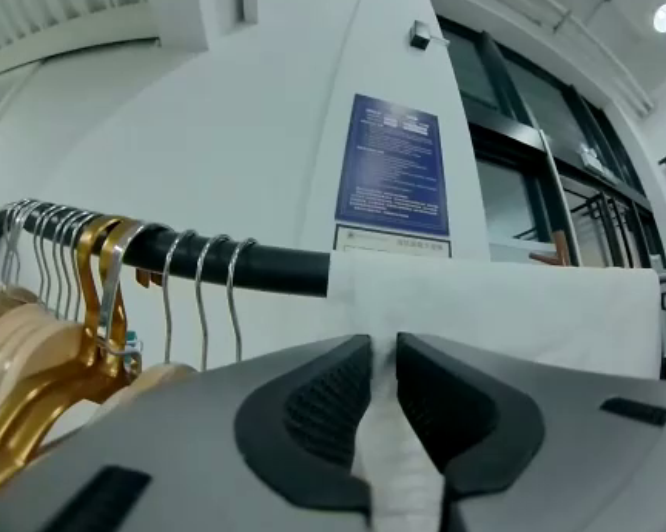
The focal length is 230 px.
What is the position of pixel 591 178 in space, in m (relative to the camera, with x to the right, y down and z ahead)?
(2.108, -0.638, 1.108)

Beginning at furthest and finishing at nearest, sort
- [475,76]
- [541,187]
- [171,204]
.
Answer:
1. [475,76]
2. [541,187]
3. [171,204]

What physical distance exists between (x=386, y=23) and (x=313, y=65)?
62.1 centimetres

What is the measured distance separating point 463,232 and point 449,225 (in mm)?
47

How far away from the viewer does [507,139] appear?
1038 millimetres

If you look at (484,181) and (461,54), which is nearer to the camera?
(484,181)

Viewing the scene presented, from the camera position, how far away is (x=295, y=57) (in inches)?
25.91

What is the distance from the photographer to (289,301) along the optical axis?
1.577 ft

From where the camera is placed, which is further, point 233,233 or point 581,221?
point 581,221

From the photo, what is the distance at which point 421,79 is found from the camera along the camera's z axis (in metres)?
0.69

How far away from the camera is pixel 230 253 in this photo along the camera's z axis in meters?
0.13

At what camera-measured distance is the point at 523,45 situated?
4.690ft

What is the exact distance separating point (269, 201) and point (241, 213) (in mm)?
69

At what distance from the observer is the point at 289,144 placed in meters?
0.57

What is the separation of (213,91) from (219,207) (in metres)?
0.43

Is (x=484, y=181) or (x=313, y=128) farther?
(x=484, y=181)

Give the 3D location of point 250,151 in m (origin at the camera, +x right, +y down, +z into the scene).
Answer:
(-0.224, -0.286, 0.560)

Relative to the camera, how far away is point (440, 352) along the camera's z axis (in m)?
0.09

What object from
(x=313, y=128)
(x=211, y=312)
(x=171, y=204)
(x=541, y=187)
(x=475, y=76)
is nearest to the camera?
(x=211, y=312)

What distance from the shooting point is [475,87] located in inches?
56.64

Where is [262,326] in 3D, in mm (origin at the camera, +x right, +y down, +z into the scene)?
(-138, 119, 468)

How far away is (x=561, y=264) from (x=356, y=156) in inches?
25.25

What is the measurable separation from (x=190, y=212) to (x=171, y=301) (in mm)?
204
